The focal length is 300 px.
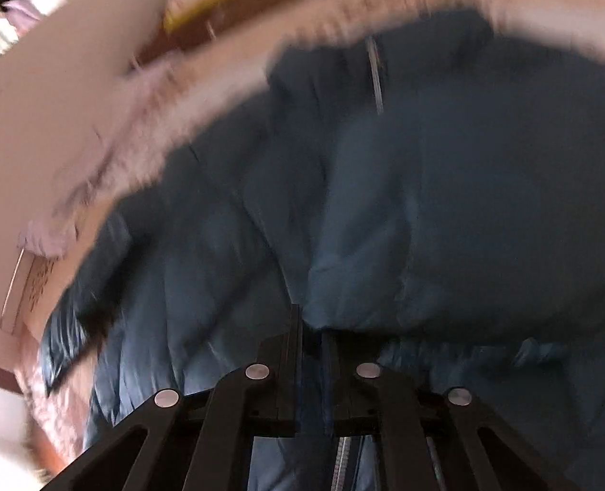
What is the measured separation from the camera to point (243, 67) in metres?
0.489

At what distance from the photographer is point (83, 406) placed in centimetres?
29.5

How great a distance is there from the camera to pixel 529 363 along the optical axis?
10.2cm

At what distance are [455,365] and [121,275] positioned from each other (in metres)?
0.304

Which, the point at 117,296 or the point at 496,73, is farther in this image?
the point at 117,296

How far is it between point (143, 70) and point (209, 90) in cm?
57.7

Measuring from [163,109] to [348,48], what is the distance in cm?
53.4

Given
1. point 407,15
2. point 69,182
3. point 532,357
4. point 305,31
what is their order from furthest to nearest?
point 69,182 → point 305,31 → point 407,15 → point 532,357

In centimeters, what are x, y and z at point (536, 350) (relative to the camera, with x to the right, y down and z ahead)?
(11.1, 5.1, 10.0)

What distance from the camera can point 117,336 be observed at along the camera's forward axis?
0.793 feet

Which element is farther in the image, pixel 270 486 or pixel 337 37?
pixel 337 37

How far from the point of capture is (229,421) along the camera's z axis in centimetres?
5.7

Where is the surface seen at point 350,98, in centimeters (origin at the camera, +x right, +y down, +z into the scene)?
(4.4, -13.4, 24.3)

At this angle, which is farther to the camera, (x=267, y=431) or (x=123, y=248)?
(x=123, y=248)

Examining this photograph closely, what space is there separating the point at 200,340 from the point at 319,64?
0.282 m

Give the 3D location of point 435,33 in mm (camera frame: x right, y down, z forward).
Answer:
(135, -216, 221)

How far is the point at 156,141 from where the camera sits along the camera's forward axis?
0.520 m

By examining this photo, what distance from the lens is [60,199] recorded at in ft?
1.843

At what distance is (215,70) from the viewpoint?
562 mm

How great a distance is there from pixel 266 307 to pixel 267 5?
797 millimetres

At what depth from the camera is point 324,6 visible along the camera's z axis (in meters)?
0.486

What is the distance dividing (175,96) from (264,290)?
2.129 ft

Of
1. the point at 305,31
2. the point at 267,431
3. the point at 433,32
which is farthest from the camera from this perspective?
the point at 305,31
